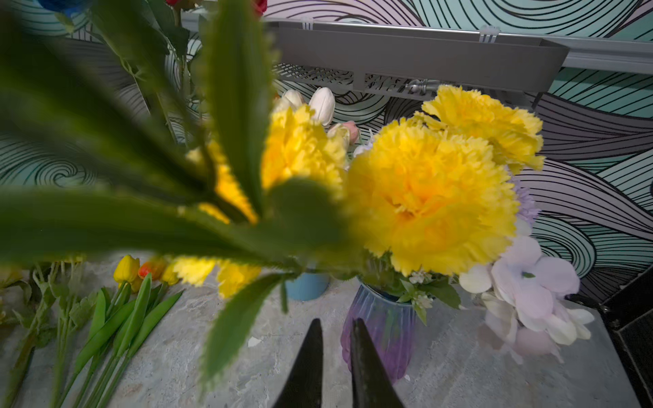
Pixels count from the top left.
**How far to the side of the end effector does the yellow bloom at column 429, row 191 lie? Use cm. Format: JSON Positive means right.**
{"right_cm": 3.9}

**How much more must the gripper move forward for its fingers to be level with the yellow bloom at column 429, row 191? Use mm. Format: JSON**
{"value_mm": 23}

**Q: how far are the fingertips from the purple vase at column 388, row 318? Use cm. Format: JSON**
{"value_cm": 19.1}

